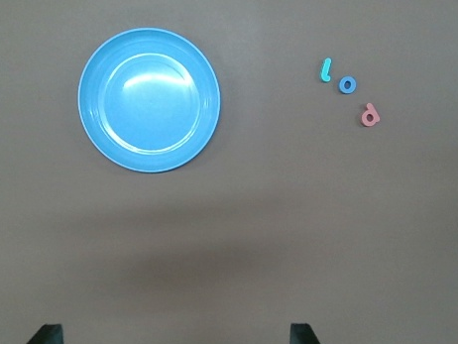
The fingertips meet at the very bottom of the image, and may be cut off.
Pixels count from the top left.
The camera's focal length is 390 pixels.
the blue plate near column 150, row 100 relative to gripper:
Left: 7 centimetres; up: 15 centimetres; forward: 41 centimetres.
